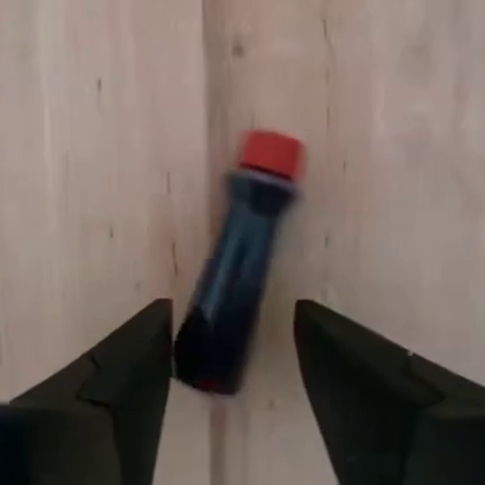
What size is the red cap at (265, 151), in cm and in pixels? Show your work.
Actual size ≈ 1.4 cm
Edges: (244, 145), (300, 161)
Size in pixels = √((300 - 244)² + (161 - 145)²) = 58 px
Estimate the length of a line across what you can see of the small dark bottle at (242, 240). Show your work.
Actual size ≈ 6.2 cm
Edges: (200, 390), (273, 132)
Size in pixels = √((273 - 200)² + (390 - 132)²) = 268 px
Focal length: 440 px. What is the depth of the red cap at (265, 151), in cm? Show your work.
Depth = focal length × actual size / size in pixels = 440 × 1.4 / 58 = 10.6 cm
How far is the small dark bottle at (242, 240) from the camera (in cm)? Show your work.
Depth = focal length × actual size / size in pixels = 440 × 6.2 / 268 = 10.2 cm
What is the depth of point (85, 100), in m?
0.117
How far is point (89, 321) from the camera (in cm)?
11.7
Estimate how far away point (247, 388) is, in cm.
11.4
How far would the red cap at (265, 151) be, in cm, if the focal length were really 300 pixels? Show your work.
Depth = focal length × actual size / size in pixels = 300 × 1.4 / 58 = 7.2 cm
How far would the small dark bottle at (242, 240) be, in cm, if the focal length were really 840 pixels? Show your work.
Depth = focal length × actual size / size in pixels = 840 × 6.2 / 268 = 19.4 cm
